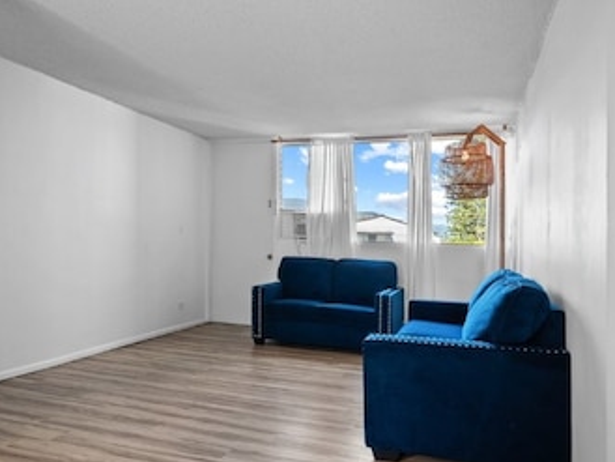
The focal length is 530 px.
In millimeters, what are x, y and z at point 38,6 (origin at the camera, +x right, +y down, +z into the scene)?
(-1632, -1349, 3228)

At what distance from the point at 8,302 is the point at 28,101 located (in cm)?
172

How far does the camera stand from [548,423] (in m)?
2.48

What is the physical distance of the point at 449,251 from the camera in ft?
22.0

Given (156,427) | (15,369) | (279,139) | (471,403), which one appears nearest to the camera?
(471,403)

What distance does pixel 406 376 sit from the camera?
8.94 ft

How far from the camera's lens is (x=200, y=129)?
6920 millimetres

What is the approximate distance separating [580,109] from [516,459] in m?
1.62

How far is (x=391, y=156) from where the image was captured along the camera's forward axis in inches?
275

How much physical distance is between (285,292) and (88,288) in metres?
2.34

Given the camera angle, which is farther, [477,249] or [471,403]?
[477,249]

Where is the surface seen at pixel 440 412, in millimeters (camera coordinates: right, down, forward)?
(664, 918, 2662)

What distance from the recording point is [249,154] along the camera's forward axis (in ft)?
24.6

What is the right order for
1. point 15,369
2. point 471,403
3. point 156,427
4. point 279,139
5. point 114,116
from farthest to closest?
point 279,139
point 114,116
point 15,369
point 156,427
point 471,403

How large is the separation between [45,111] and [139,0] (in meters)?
2.13

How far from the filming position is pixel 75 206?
5.08 m

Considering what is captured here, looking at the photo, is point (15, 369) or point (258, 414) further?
point (15, 369)

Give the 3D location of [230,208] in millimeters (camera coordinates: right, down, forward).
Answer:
(-1101, -304, 7547)

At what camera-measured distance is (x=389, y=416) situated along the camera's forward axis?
276 cm

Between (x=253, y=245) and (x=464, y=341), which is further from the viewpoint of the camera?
(x=253, y=245)

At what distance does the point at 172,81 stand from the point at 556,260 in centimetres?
342

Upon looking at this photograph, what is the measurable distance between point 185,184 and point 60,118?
7.48ft

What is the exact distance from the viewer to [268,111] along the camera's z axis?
5.79 meters
